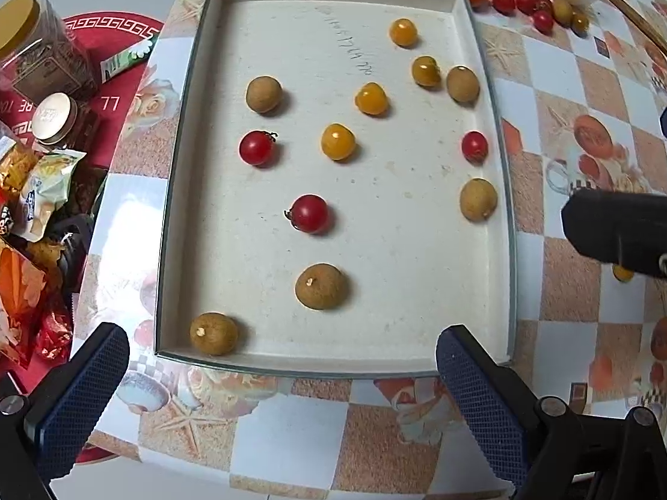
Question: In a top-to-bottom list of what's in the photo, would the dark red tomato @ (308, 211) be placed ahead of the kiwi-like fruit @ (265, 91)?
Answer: no

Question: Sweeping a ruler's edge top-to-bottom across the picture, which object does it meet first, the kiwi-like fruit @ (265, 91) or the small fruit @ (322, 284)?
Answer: the kiwi-like fruit

